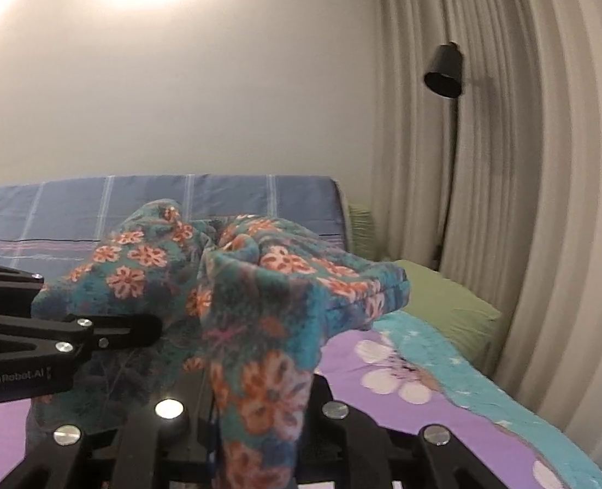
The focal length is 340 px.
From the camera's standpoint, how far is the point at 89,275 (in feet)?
0.501

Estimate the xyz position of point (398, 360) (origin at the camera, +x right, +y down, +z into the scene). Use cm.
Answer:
(21.6, 24.5, 67.4)

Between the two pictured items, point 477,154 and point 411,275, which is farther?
point 411,275

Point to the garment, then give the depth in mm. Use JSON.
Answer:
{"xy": [265, 393], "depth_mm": 71}

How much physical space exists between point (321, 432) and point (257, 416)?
1.7cm

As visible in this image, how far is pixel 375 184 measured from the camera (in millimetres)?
1591

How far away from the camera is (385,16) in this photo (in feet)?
4.567

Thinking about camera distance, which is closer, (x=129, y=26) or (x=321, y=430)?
(x=321, y=430)

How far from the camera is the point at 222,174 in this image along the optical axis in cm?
124.3

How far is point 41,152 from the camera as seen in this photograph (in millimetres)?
1108

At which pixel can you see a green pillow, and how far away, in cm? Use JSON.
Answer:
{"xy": [440, 305], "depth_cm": 87.2}

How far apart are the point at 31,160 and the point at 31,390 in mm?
1551

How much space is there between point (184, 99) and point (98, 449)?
58.10 inches

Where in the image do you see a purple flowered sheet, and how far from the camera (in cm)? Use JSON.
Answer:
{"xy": [470, 433], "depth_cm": 40.7}

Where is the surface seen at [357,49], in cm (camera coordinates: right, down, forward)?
(31.4, -97.1, 147.4)

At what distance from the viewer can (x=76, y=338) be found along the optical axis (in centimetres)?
10.4

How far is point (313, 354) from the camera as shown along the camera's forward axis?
0.247 feet

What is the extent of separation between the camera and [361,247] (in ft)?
4.438

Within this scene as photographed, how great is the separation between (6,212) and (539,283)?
1821 millimetres
